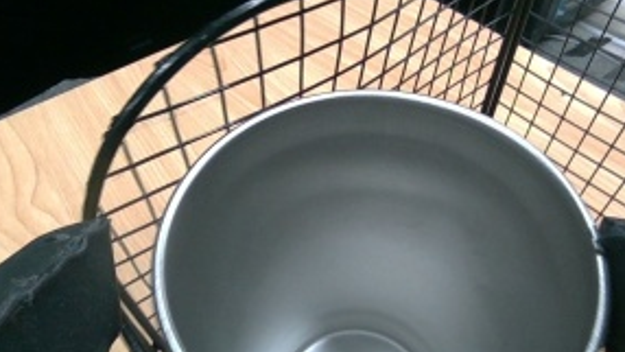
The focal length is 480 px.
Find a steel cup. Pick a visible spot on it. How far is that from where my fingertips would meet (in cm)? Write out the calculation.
Where the fingertips would meet: pixel (346, 239), depth ~ 11.2 cm
Steel cup: pixel (379, 278), depth ~ 13.3 cm
Ahead = object depth - fingertip depth = 13.3 - 11.2 = 2.1 cm
Right of the fingertips ~ 1.1 cm
Down from the fingertips ~ 1.3 cm
Total distance = sqrt(ahead**2 + right**2 + down**2) = sqrt(2.1**2 + 1.1**2 + 1.3**2) = 2.7 cm
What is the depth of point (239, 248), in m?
0.12
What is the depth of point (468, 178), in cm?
10.4
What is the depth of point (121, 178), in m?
0.29
